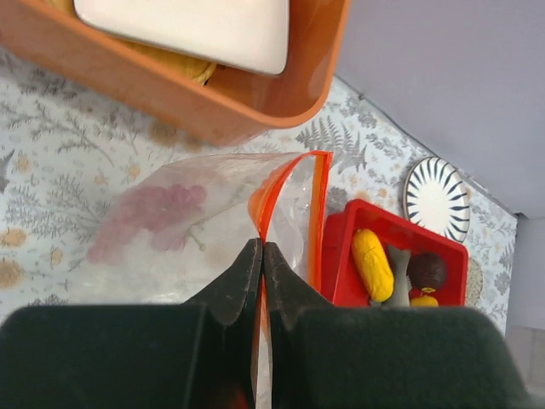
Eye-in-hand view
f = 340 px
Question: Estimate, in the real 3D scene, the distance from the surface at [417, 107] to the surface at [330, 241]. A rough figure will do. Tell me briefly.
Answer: Estimated: 325 mm.

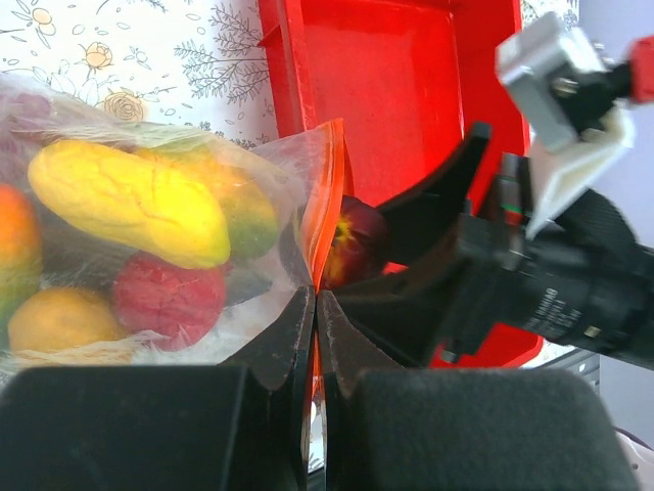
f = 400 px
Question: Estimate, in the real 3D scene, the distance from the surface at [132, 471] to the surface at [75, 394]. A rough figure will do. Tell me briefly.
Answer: Estimated: 8 mm.

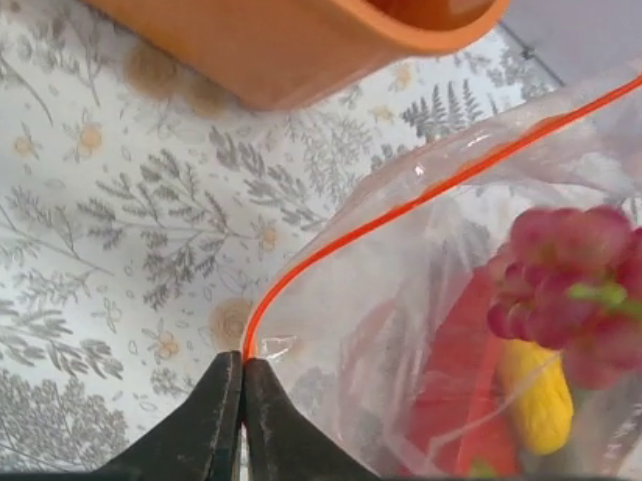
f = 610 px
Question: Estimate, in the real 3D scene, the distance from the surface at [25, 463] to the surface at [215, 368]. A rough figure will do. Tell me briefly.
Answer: Estimated: 268 mm.

